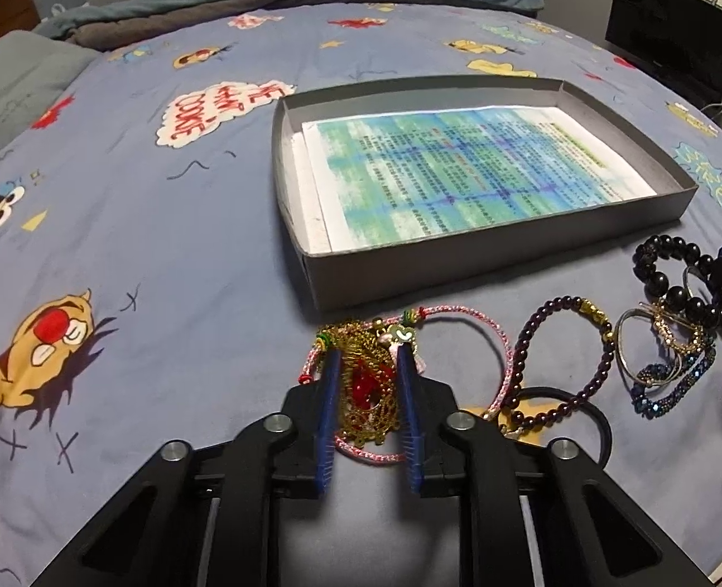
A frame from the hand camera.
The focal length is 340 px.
Determine whether the grey tray @ (482, 267) or the gold-and-red ornament @ (367, 393) is closer to the camera. The gold-and-red ornament.
What depth does the camera see the spot at (609, 492) at? About 4.8 centimetres.
I'm wondering how far the bed @ (147, 238) is from the spot at (477, 157). About 23.7 centimetres.
